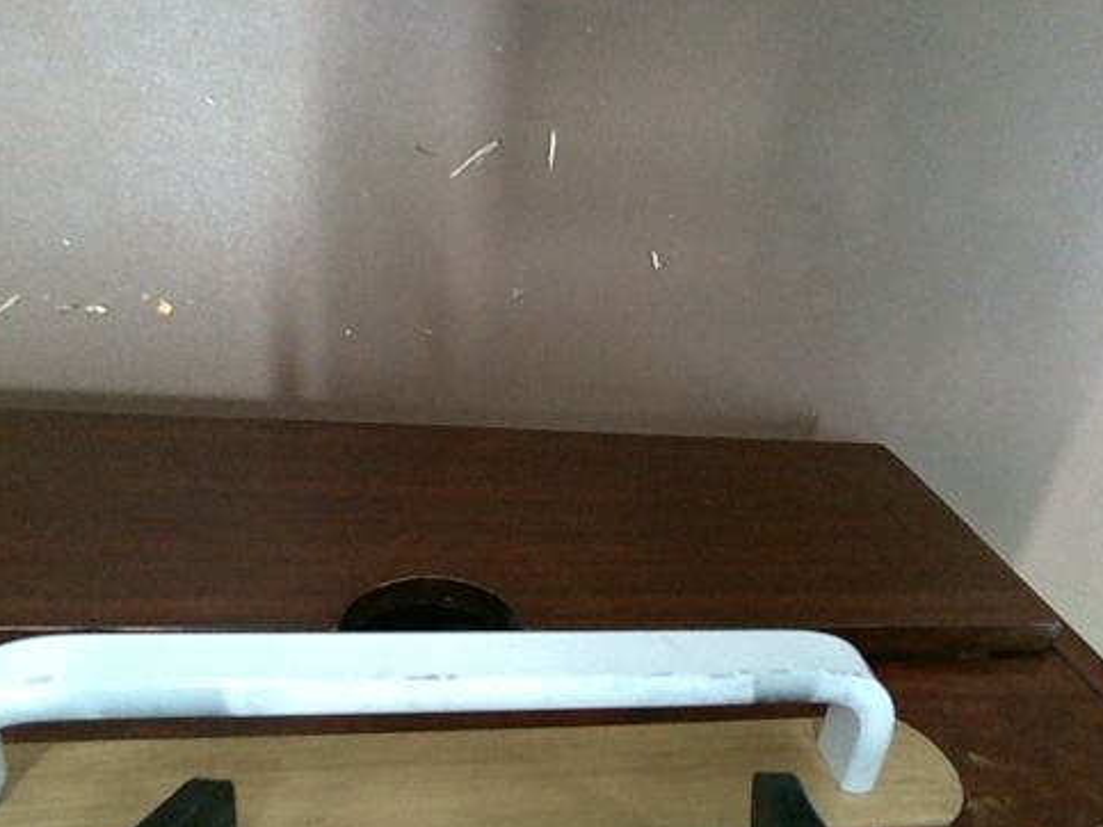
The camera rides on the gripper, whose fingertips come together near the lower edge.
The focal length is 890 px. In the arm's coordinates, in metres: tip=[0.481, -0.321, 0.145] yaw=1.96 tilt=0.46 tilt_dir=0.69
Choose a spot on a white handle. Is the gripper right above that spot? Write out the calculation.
White handle: pixel (51, 679)
Going straight down, the gripper lands at: (492, 796)
Offset right in the image: about -0.066 m
Offset up in the image: about 0.041 m
Image right, in the arm's axes = (cos(yaw), sin(yaw)) = (cos(1.96), sin(1.96)) = (-0.379, 0.925)
Image up, in the arm's axes = (-sin(yaw), cos(yaw)) = (-0.925, -0.379)
Move = offset right * image right + offset up * image up = -0.066 * (-0.379, 0.925) + 0.041 * (-0.925, -0.379) = (-0.013, -0.077) m
Goal = tip + move = (0.481, -0.321) + (-0.013, -0.077) = (0.468, -0.398) m
Length of the move = sqrt((-0.013)^2 + (-0.077)^2) = 0.078 m
Lined up (within 0.02 m)? 0.078 >= 0.02, so no
